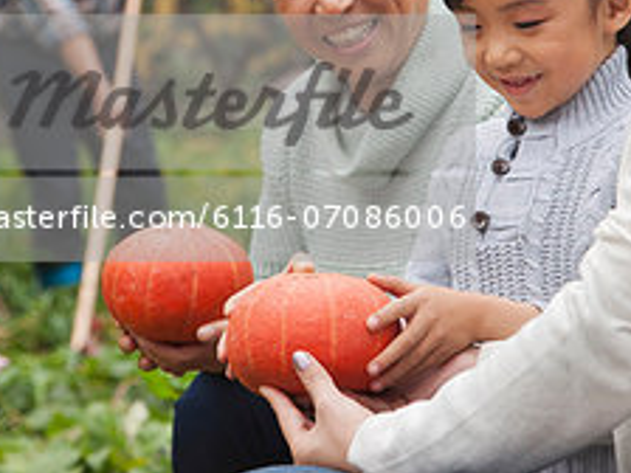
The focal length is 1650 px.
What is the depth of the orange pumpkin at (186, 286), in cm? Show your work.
Opposite edges: (101, 279), (253, 279)
True size ≈ 20.9 cm
Size in the image = 253 - 101 = 152 px
Distance = focal length × true size / size in the image = 1650 × 20.9 / 152 = 226.9 cm
